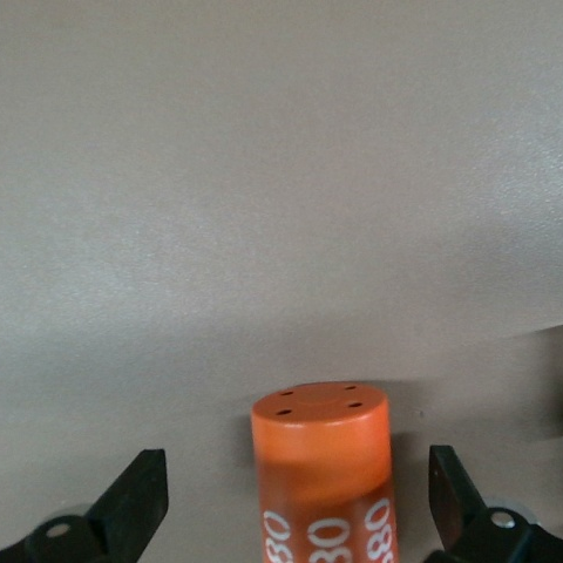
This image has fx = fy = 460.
Compute the depth of the orange cylinder @ <320, 434> in camera coordinates.
[a] 63 millimeters
[b] 131 millimeters
[c] 31 millimeters
[b] 131 millimeters
Please give the horizontal and the vertical move that line up the jaws with the orange cylinder @ <320, 434>.
[a] right by 8 millimeters and up by 23 millimeters
[b] right by 8 millimeters and down by 23 millimeters
[a] right by 8 millimeters and up by 23 millimeters
